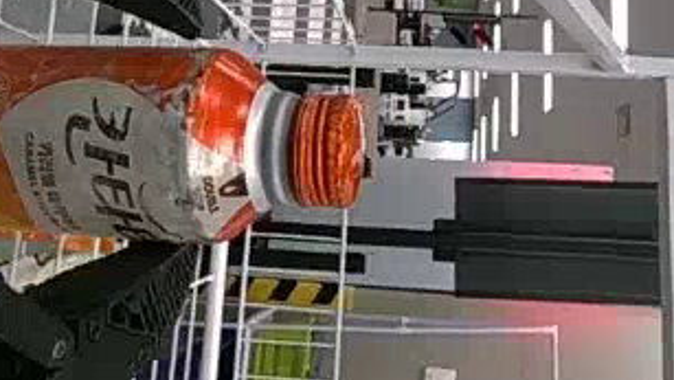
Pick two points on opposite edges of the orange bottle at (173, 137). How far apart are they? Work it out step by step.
Actual span ≈ 5.8 cm
Edge pixels: (171, 240), (175, 51)
Span in pixels = sqrt((175 - 171)^2 + (240 - 51)^2) = 189 px
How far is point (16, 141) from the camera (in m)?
0.136
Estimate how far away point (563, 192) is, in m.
1.309
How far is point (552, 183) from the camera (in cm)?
131.9
